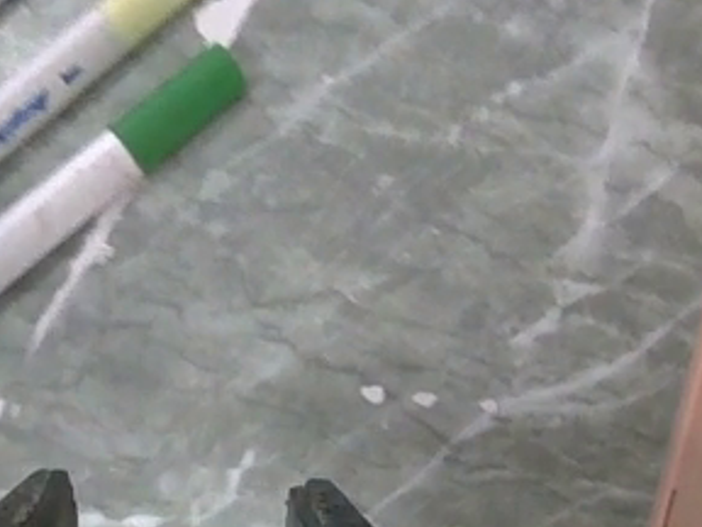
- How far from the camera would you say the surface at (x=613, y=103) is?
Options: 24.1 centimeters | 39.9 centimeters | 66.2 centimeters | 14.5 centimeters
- 24.1 centimeters
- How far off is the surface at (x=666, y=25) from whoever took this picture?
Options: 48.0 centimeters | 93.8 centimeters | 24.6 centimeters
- 24.6 centimeters
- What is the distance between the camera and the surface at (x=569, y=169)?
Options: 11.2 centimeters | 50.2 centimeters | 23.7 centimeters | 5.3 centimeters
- 23.7 centimeters
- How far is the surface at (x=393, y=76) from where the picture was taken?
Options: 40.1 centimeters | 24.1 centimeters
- 24.1 centimeters
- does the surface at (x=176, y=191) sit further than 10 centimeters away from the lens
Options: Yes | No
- Yes
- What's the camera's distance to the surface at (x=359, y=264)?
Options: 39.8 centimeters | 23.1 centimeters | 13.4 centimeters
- 23.1 centimeters
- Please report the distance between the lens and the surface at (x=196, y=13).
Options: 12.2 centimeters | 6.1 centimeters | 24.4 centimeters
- 24.4 centimeters
